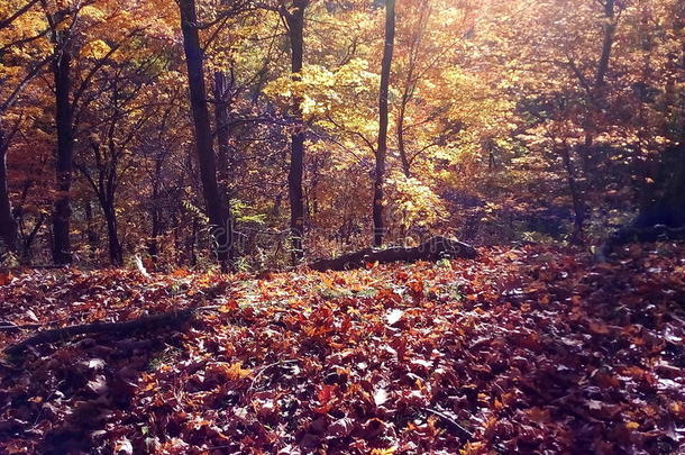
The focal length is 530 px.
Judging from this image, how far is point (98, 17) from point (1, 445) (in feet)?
43.8

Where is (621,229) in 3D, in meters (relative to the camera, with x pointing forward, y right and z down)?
(9.05, 4.76, 0.04)

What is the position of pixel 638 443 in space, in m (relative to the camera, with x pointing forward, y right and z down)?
(3.71, 2.07, 1.51)

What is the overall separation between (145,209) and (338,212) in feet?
32.1

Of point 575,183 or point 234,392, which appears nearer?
point 234,392

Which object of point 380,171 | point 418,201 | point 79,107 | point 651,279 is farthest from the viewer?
point 79,107

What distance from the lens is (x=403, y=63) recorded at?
65.7 ft

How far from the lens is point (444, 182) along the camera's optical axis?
22625 mm

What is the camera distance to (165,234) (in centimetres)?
2906

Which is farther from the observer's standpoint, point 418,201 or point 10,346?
point 418,201

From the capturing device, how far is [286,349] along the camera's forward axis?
511 cm

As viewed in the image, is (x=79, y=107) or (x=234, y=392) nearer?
(x=234, y=392)

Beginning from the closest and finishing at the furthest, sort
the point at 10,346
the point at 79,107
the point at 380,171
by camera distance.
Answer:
the point at 10,346
the point at 380,171
the point at 79,107

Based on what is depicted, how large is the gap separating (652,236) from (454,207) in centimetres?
1571

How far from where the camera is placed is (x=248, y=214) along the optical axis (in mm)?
25078

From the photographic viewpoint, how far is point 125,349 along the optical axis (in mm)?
5184

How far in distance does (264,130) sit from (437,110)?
8384 mm

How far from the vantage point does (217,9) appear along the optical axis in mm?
13445

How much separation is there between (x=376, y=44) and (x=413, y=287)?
46.8 feet

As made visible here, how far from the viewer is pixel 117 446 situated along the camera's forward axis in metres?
3.93

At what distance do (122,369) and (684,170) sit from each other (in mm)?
9197

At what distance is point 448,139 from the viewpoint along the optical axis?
23656 millimetres

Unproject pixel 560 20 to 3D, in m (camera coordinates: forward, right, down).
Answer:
(17.52, 7.20, -6.82)
